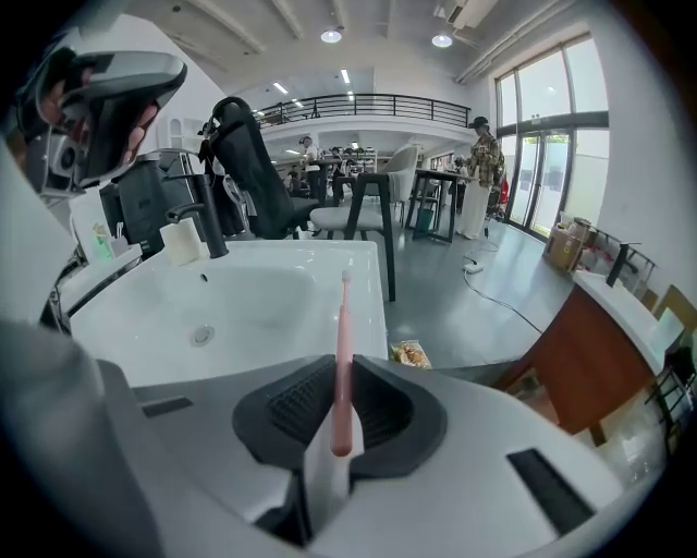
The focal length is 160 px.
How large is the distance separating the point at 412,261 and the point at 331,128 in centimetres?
514.6

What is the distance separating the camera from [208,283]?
281 mm

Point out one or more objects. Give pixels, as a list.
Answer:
- slim pink toothbrush [343, 350]

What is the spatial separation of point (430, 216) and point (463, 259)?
84.2 centimetres

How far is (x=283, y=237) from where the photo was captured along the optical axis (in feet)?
3.204

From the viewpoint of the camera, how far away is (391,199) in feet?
1.920

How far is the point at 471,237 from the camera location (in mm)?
1929

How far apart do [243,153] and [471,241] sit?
2492mm

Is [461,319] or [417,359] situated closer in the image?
[417,359]

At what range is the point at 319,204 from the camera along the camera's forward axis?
967 mm

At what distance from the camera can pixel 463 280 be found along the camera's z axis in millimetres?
1093

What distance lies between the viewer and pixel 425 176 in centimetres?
150.0

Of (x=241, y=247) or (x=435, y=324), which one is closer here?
(x=241, y=247)

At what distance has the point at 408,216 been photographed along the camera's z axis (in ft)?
6.663

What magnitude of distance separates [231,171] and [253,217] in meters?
0.294

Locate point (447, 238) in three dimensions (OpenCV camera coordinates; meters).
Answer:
(1.157, -0.424, 1.697)

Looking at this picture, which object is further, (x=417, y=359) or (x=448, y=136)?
(x=448, y=136)

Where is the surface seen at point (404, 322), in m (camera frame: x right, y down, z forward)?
(0.296, 0.244, 0.797)
